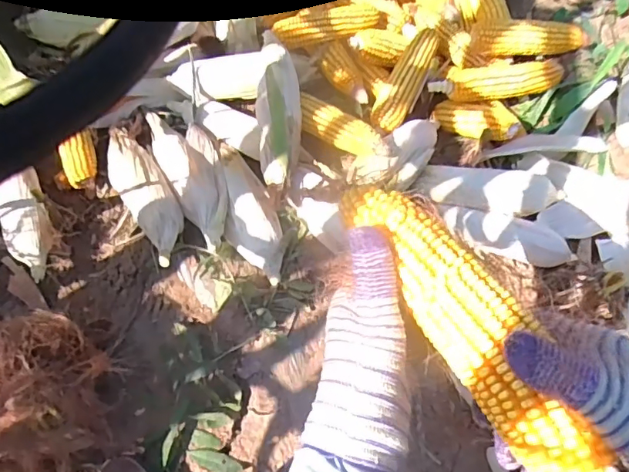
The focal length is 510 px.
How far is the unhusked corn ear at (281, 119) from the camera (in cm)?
75.1
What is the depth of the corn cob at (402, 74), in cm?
79.1
